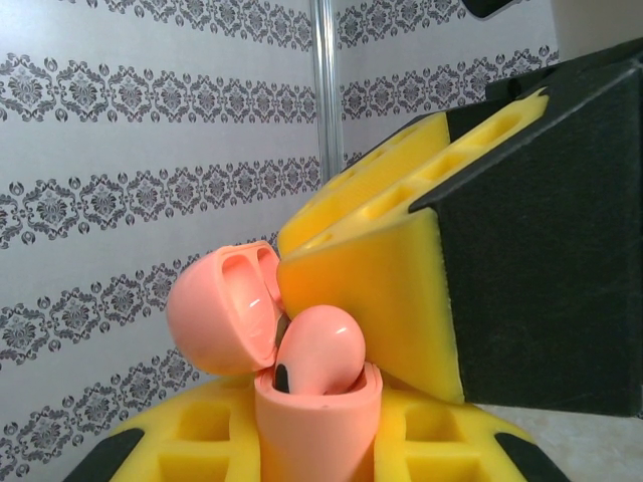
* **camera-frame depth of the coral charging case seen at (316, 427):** 5.6 cm.
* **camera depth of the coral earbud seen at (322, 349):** 6.4 cm.
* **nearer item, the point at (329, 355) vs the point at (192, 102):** The point at (329, 355).
